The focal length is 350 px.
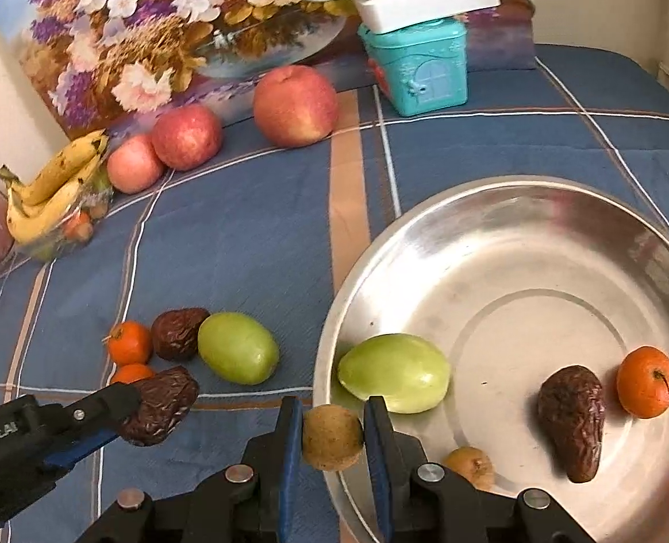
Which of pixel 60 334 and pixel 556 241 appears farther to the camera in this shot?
pixel 60 334

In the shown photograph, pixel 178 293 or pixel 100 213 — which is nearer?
pixel 178 293

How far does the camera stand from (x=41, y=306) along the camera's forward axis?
12.90 inches

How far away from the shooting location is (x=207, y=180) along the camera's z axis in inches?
12.56

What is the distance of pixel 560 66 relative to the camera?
294 millimetres

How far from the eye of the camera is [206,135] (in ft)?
1.057

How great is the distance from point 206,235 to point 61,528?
0.294 metres

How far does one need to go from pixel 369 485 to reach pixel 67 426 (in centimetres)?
13.5

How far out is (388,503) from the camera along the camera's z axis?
65 mm

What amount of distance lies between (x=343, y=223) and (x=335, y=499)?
0.551 ft

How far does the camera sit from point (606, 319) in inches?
6.15

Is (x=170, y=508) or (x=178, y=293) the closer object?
(x=170, y=508)

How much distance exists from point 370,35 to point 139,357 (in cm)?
30.7

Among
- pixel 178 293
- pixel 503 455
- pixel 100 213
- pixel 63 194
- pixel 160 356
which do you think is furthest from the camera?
pixel 100 213

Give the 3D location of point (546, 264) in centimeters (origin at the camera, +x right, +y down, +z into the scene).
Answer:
(12.6, -0.7, 18.3)

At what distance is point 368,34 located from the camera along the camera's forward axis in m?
0.247

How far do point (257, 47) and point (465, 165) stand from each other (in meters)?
0.245

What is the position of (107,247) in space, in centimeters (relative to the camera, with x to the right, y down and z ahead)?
(-24.6, -3.4, 32.6)

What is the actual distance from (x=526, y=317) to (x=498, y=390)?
0.044 meters

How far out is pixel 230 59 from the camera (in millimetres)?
318

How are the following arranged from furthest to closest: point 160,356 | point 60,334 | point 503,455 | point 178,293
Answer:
point 60,334 → point 178,293 → point 160,356 → point 503,455

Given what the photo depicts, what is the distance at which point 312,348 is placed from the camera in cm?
19.9

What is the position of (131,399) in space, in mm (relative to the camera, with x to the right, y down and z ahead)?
(-98, 59, 140)
